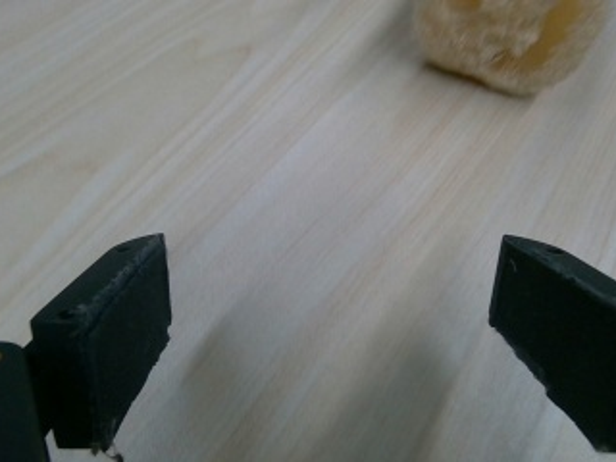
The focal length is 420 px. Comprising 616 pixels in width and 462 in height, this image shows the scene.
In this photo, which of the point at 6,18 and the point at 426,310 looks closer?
the point at 426,310

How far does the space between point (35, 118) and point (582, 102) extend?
21.4cm

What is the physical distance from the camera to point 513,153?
15.4 cm

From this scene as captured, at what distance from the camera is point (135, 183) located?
5.68 inches

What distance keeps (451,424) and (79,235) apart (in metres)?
0.125

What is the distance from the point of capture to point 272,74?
171mm

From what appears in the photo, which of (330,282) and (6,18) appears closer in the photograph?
(330,282)

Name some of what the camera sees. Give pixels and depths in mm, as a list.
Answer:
- sponge (511, 39): 143 mm

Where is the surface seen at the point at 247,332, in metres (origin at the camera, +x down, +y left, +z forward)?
(0.029, 0.018, 0.121)

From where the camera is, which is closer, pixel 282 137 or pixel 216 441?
pixel 216 441

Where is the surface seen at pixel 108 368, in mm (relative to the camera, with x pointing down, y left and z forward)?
(23, 33, 67)

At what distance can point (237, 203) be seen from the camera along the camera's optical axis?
142 mm

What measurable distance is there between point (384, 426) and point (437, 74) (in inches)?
5.36

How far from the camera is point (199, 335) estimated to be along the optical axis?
0.394ft

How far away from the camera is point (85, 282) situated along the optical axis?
0.236 feet

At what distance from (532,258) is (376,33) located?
0.452 feet

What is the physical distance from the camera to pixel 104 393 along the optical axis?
0.216 ft

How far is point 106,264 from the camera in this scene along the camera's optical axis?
7.8 cm
